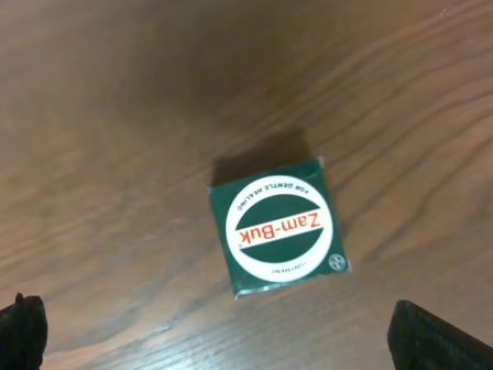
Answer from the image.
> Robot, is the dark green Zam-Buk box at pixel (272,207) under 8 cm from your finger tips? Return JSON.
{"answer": false}
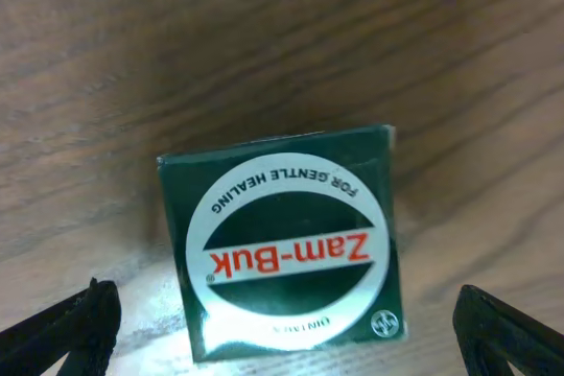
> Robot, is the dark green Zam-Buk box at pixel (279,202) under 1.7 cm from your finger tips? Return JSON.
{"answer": false}
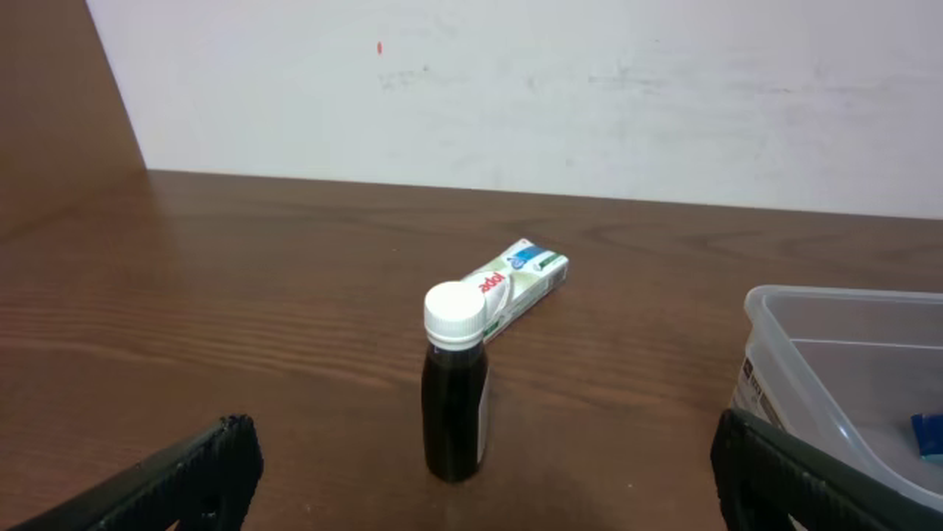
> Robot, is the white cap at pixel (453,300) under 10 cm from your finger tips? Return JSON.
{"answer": false}
